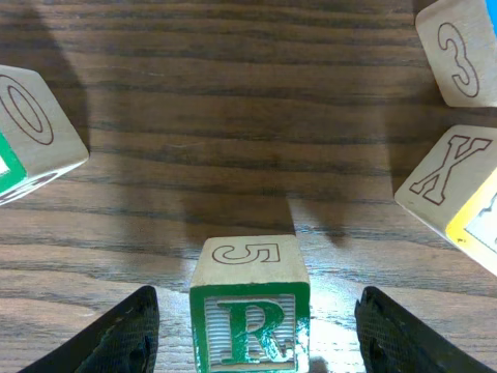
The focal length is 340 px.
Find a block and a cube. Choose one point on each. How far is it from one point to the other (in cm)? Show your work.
Block: at (249, 284), depth: about 8.2 cm
Cube: at (493, 188), depth: about 7.6 cm
Gap across the image: about 6.1 cm
Depth gap = 8.2 - 7.6 = 0.6 cm
Distance = sqrt(gap across the image^2 + depth gap^2) = sqrt(6.1^2 + 0.6^2) = 6.1 cm
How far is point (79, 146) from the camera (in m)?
0.10
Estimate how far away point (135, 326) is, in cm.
8.1
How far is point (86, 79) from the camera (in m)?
0.10
